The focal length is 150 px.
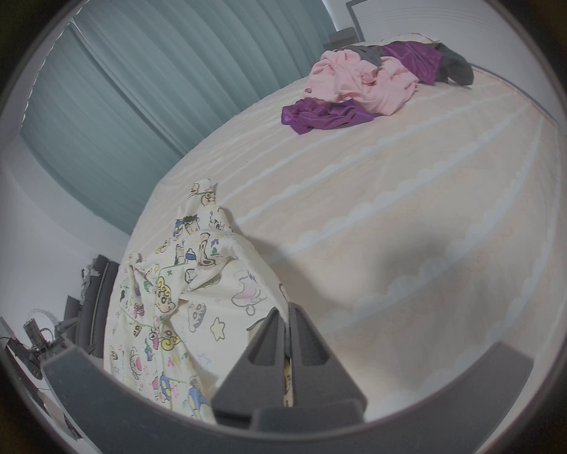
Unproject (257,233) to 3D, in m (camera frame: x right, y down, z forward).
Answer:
(-0.031, 0.007, 0.186)

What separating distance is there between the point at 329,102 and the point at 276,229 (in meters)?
0.277

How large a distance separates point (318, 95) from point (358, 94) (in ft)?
0.294

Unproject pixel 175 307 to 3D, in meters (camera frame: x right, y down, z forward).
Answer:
(-0.136, 0.102, 0.155)

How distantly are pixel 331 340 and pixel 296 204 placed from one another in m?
0.143

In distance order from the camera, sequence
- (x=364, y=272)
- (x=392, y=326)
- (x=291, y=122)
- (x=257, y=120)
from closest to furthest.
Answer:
(x=392, y=326), (x=364, y=272), (x=291, y=122), (x=257, y=120)

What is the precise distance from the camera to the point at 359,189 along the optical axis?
0.152 meters

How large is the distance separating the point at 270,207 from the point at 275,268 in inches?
3.34

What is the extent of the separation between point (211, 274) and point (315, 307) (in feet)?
0.366

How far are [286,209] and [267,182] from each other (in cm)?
7.4

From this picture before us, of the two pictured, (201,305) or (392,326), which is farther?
(201,305)

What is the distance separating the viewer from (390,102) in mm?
180

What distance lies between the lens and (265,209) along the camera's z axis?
0.203m

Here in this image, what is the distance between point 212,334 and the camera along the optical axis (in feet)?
0.403

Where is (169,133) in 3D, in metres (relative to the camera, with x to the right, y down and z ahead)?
(-1.001, -0.825, 1.016)

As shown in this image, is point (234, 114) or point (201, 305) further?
point (234, 114)

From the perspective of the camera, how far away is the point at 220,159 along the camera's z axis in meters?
0.423

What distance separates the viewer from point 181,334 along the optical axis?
5.51 inches

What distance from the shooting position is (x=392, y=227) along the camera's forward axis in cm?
11.7

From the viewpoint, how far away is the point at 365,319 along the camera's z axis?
0.093 metres

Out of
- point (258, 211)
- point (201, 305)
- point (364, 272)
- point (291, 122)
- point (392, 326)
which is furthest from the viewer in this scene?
point (291, 122)

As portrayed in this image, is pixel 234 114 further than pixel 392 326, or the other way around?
pixel 234 114

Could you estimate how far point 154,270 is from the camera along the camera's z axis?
25.8cm
